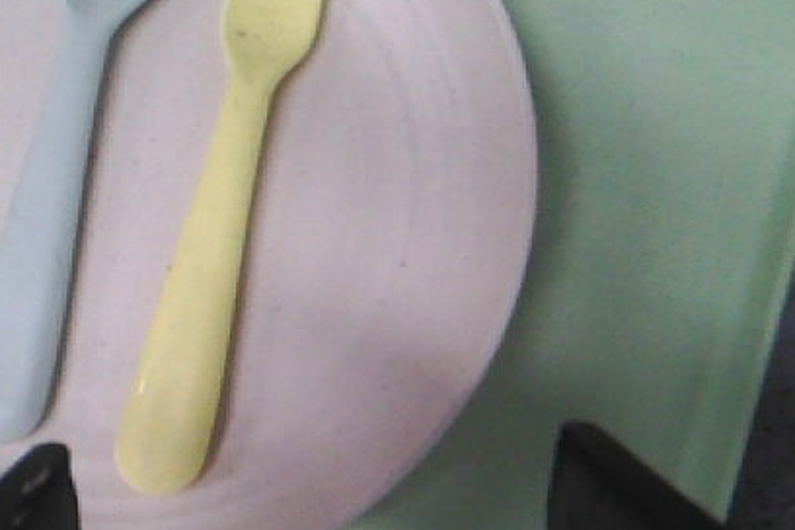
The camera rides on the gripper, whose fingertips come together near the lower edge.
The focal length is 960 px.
Q: tcp to the plate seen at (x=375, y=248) along the approach axis, how far
Measure in centimeters. A rough figure will do. Digits only.
A: 14
Q: Check whether the end effector's approach axis comes within 5.1 cm of the plate. True or false?
A: True.
Q: What's the remaining forward stroke to the fork? Measure in centimeters. A rough figure will do. Digits only.
A: 13
Q: left or right of the gripper, the fork?
A: left
